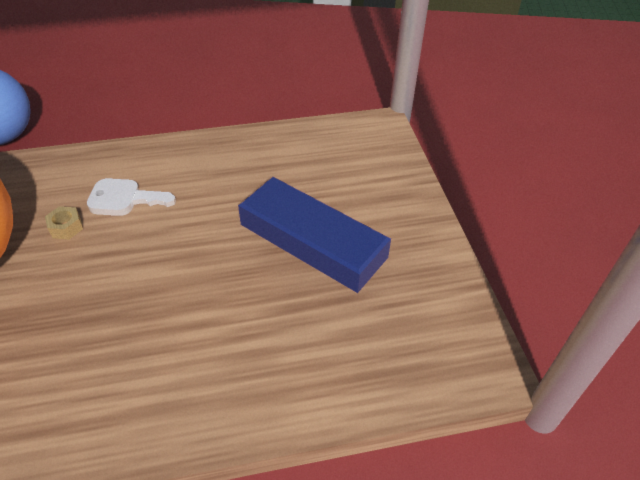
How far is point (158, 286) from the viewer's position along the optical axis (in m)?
0.228

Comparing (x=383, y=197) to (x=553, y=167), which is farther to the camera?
(x=553, y=167)

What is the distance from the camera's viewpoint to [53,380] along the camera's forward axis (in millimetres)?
200

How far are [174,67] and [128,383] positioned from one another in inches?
8.68

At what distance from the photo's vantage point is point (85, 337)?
21.2 cm

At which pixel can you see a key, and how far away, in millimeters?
[123,197], 256 millimeters

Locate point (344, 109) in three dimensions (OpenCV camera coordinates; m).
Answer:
(0.014, -0.075, 0.326)

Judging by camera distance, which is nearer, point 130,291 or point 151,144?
point 130,291

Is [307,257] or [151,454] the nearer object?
[151,454]

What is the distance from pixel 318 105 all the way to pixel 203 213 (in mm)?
111

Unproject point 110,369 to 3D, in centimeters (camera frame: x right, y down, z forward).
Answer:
(-7.5, 4.6, 20.3)

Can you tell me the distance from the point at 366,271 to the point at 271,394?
59 mm

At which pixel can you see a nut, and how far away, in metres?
(63, 217), 0.248 metres

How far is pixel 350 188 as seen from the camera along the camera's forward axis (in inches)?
10.50

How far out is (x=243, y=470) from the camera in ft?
0.609

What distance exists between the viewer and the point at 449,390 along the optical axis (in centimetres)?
19.9

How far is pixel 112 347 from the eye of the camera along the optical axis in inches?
8.23

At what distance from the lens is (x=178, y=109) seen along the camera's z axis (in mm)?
324

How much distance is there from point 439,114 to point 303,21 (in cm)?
13.2
